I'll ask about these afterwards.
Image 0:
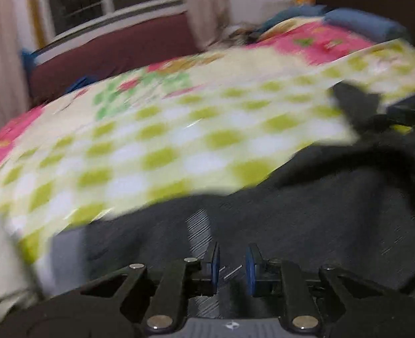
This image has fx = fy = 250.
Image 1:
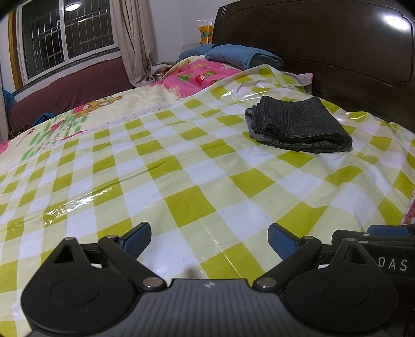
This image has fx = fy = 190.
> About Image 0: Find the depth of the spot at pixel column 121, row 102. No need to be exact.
Around 708 mm
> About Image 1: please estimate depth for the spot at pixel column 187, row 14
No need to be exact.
Around 1568 mm
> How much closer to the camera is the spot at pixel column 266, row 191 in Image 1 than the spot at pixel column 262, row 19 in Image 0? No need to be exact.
1771 mm
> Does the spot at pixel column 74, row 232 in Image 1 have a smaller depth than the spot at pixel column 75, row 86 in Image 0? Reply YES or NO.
YES
